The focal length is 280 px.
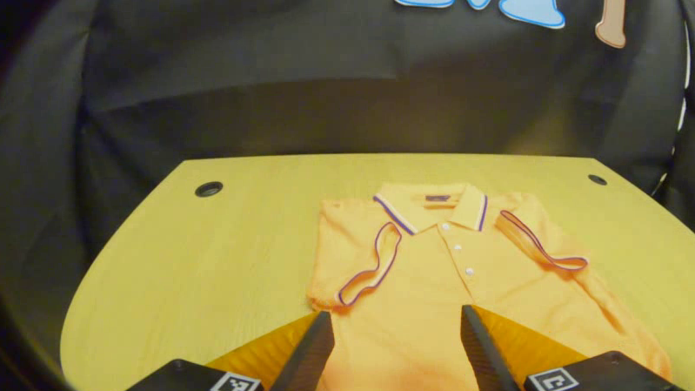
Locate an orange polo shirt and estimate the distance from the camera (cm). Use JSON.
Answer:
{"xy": [413, 307], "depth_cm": 24.9}

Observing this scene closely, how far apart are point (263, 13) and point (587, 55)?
76.3cm

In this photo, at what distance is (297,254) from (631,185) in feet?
2.687

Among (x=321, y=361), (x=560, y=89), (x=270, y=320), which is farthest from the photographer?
(x=560, y=89)

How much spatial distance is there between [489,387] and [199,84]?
702 mm

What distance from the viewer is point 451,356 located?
0.194m

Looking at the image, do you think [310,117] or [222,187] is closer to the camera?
[222,187]

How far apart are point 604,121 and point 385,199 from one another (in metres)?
0.699

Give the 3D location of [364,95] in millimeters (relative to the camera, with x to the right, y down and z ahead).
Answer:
(27, -228, 527)

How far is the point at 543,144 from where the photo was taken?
0.567 meters

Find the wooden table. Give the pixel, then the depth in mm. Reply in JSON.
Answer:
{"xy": [222, 256], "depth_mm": 324}

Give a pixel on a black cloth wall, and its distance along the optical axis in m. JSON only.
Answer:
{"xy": [378, 73], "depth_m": 0.500}

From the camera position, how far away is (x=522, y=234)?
11.91 inches

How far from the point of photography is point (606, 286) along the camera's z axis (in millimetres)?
216

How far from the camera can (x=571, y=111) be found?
1.644ft

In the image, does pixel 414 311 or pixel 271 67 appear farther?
pixel 271 67

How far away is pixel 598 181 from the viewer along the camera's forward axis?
1.524 ft

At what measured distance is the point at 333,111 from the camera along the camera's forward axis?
1.805 ft

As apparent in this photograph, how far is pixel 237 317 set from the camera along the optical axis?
0.800 ft

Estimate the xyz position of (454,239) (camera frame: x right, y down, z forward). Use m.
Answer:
(0.136, 0.065, 0.333)
